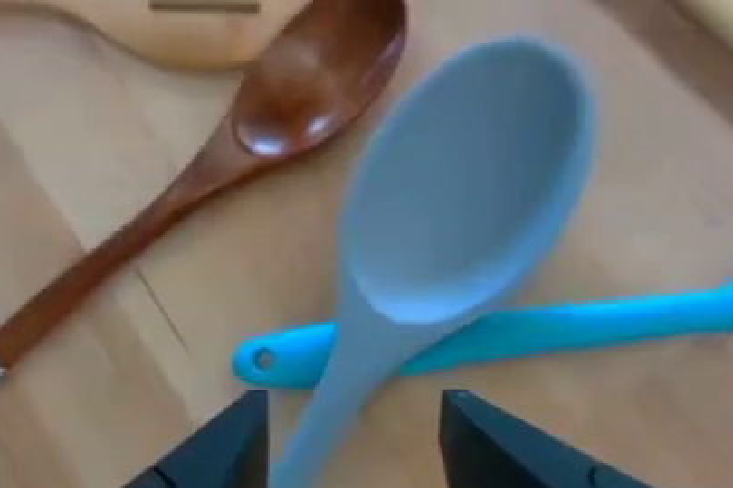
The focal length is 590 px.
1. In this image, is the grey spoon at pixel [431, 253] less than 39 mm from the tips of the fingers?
No.
